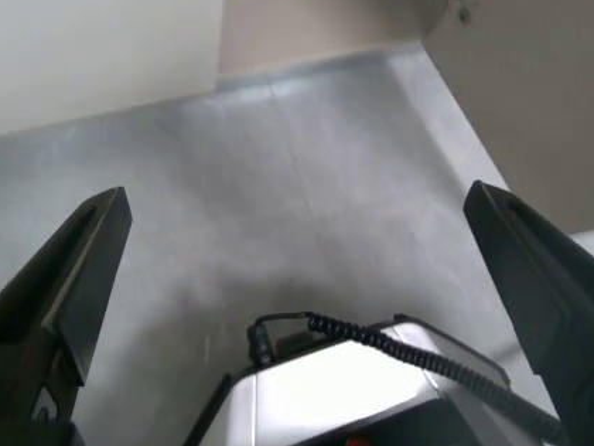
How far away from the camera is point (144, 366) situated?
28.07 inches

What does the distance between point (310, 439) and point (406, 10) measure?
695 millimetres

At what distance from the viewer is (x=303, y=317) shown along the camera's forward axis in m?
0.579

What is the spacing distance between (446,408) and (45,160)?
27.36 inches

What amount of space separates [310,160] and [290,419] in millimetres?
468

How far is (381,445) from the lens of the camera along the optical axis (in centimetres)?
54.2

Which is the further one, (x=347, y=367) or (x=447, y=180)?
(x=447, y=180)

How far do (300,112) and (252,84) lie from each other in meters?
0.102

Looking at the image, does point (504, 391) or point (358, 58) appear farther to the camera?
point (358, 58)

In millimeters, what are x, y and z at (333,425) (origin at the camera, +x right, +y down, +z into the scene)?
(40, 231, 530)

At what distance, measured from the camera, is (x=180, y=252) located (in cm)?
75.6

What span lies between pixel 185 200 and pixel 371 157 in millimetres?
352

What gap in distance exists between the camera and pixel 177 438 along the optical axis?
0.705 meters

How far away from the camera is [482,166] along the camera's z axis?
36.48 inches

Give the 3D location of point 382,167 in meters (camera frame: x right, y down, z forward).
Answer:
(0.158, -0.103, 0.877)

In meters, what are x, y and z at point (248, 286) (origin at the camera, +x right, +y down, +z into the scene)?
(-0.084, 0.107, 0.776)

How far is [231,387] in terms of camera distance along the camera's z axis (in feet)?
1.706

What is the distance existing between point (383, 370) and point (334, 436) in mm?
94

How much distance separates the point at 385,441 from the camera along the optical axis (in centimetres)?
54.5

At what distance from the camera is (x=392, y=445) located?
1.790 ft

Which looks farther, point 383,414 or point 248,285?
point 248,285
